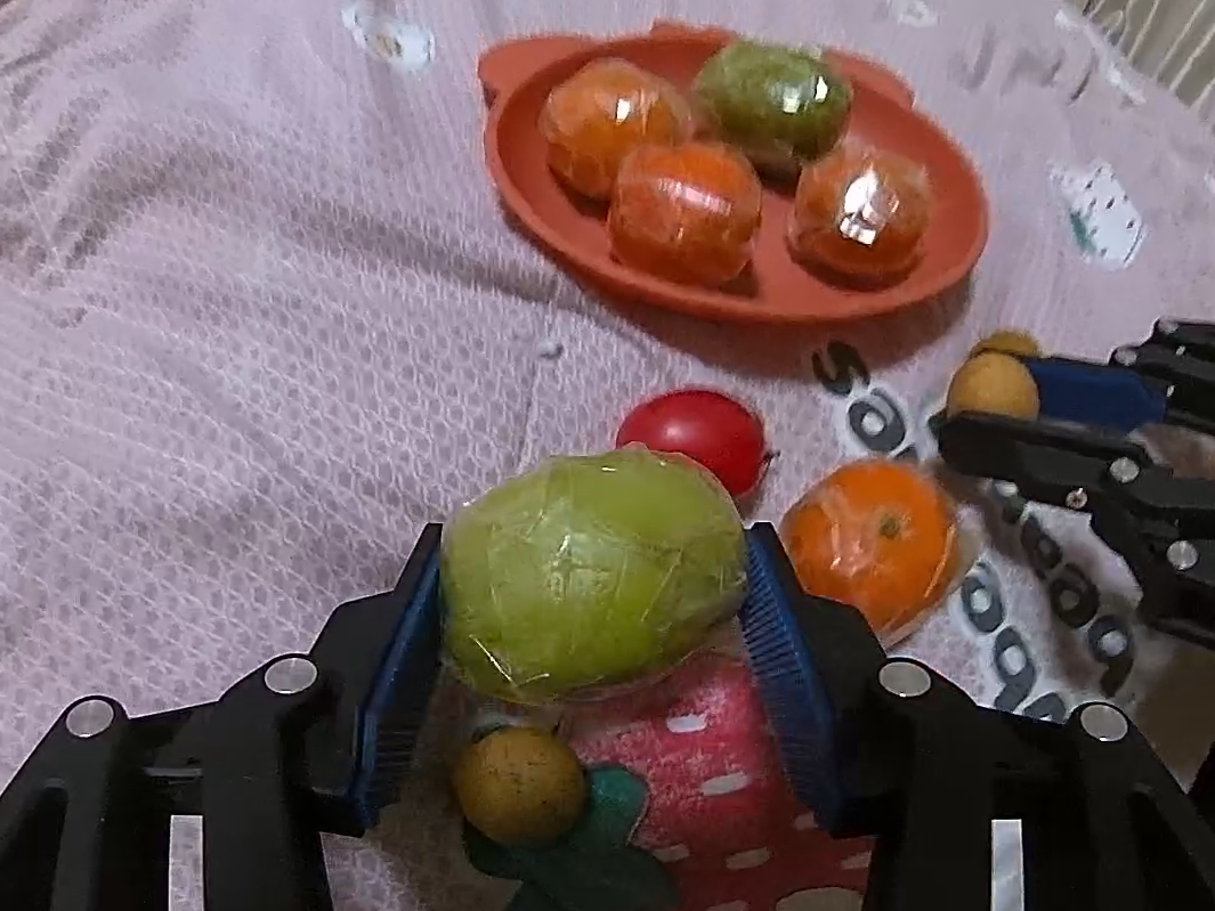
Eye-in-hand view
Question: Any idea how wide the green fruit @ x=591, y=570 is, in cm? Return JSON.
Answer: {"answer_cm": 4.6}

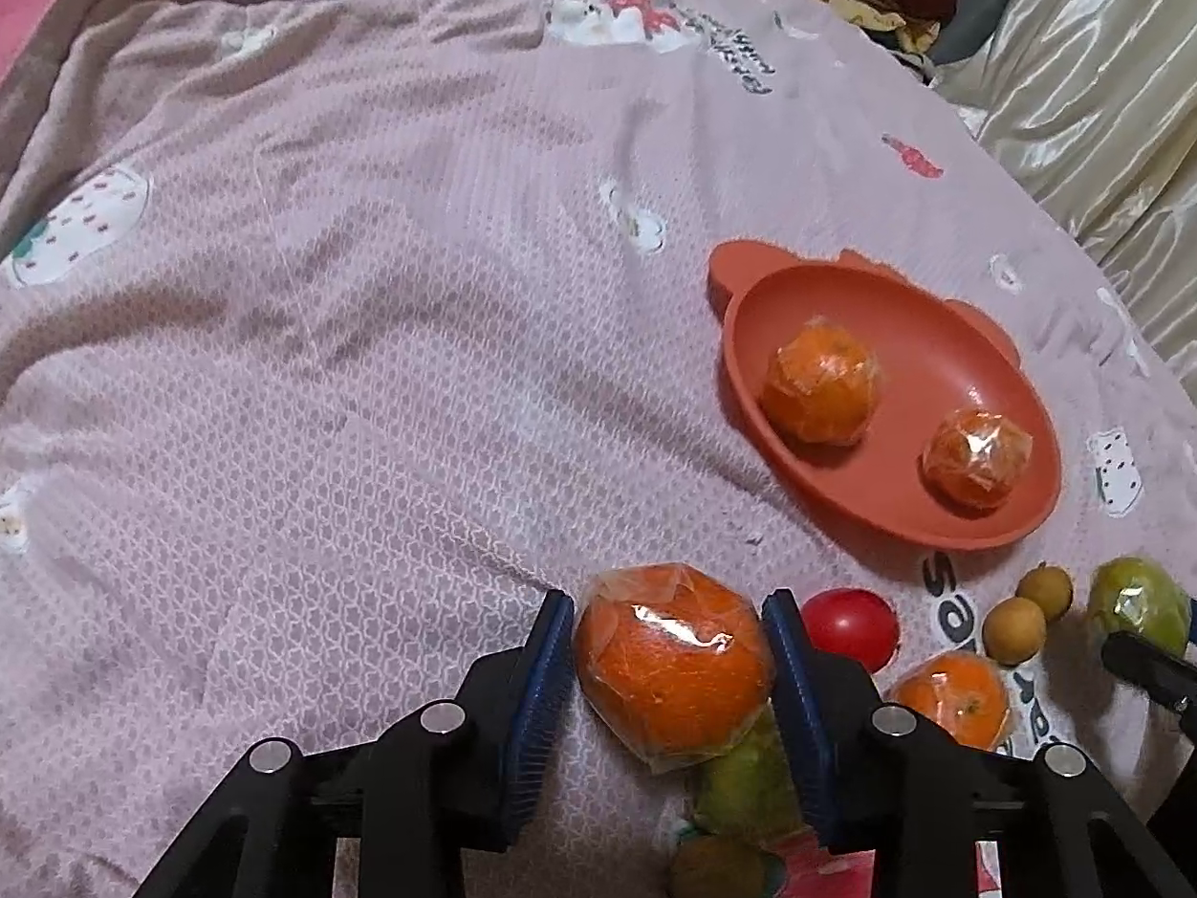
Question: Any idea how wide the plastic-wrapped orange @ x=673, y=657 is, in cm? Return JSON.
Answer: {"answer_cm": 3.5}

